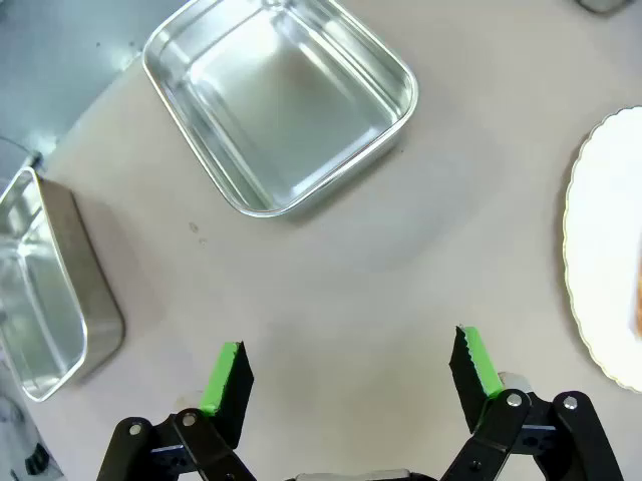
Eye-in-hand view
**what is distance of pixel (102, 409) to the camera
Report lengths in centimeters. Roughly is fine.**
26cm

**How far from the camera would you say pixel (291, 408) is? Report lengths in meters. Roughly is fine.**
0.24m

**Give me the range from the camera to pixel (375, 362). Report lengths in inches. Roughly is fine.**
9in

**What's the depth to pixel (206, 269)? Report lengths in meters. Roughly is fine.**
0.26m

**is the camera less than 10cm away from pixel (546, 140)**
no

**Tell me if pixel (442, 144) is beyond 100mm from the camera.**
yes

